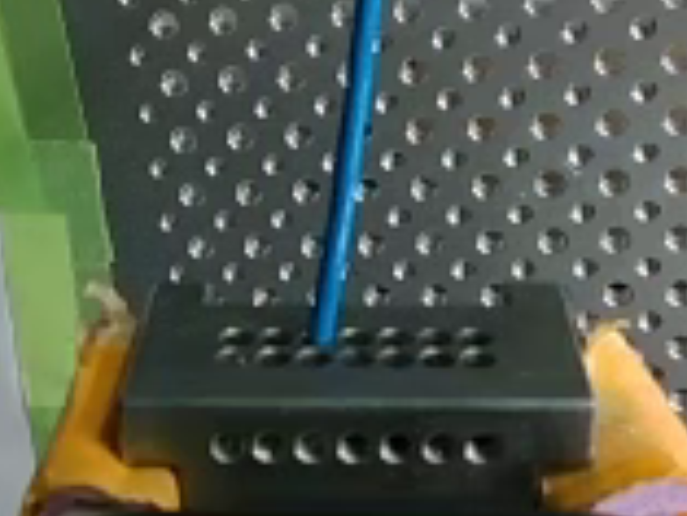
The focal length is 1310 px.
Operator: I'd like to know the distance between pixel (492,163) and pixel (120,251). I need it in cm.
Robot: roughly 13 centimetres
Operator: Give me the depth of pixel (654,264). I need it in cm.
Robot: roughly 43 centimetres
Operator: I want to know how far pixel (229,107) is from the camera. I need it in cm.
Robot: roughly 43 centimetres
Operator: Along the viewing direction, how far away is pixel (509,229)? I need it in cm.
Robot: roughly 43 centimetres
Operator: What distance separates pixel (492,163) from the camera? I need it in cm.
Robot: roughly 42 centimetres
